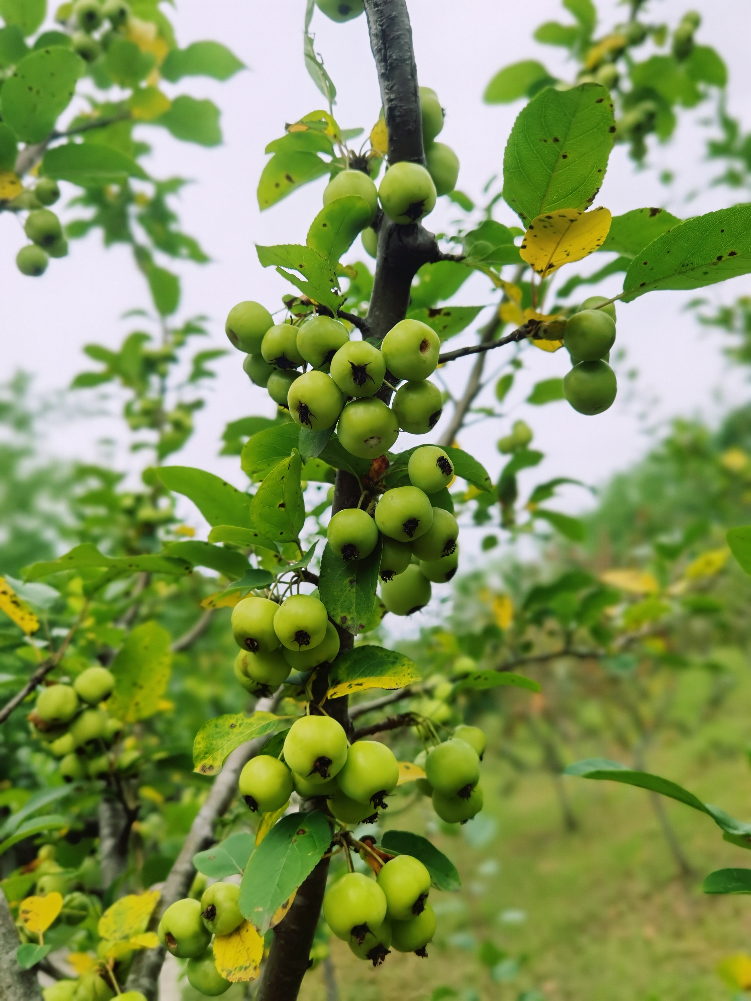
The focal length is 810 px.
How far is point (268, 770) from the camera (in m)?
0.314
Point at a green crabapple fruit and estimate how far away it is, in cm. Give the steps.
Pixel: (355, 907)
Endpoints: (345, 941), (362, 874)
Size in pixels = sqrt((362 - 345)**2 + (941 - 874)**2) = 69 px
True size ~ 2.7 cm
Distance = focal length * true size / size in pixels = 810 * 2.7 / 69 = 31.7 cm
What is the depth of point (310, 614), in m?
0.307
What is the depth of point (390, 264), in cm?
36.1
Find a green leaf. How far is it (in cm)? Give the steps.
Pixel: (555, 141)
Endpoints: (521, 217), (596, 83)
Size in pixels = sqrt((596 - 521)**2 + (217 - 83)**2) = 154 px
True size ~ 6.0 cm
Distance = focal length * true size / size in pixels = 810 * 6.0 / 154 = 31.6 cm
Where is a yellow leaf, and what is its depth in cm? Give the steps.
Pixel: (564, 237)
Endpoints: (522, 257), (611, 216)
Size in pixels = sqrt((611 - 522)**2 + (257 - 216)**2) = 98 px
True size ~ 4.0 cm
Distance = focal length * true size / size in pixels = 810 * 4.0 / 98 = 33.1 cm
